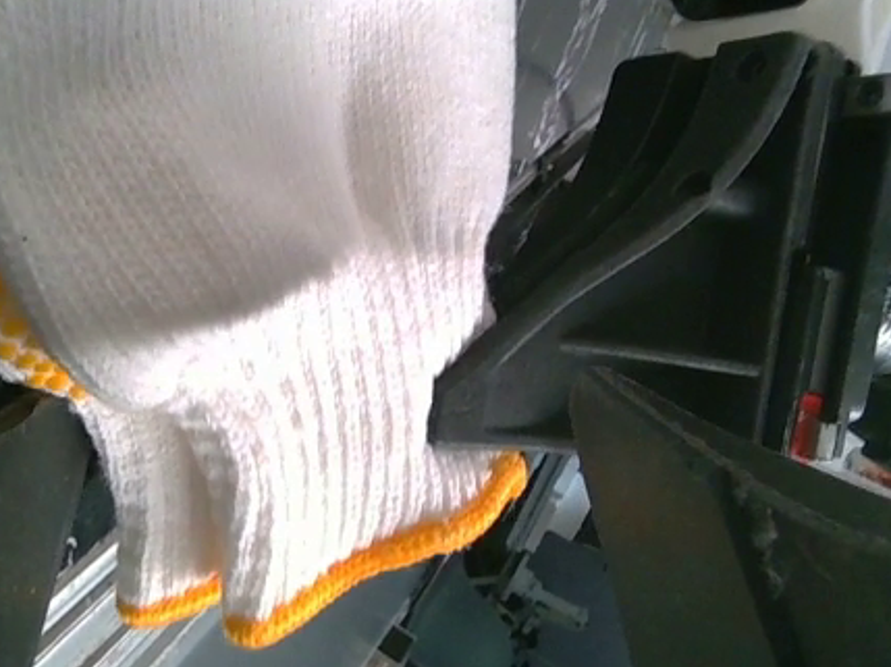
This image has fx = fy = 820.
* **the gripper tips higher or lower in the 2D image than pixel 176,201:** lower
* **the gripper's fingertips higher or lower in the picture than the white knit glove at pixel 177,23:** lower
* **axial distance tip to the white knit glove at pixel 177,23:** 1 centimetre
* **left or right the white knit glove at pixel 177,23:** left
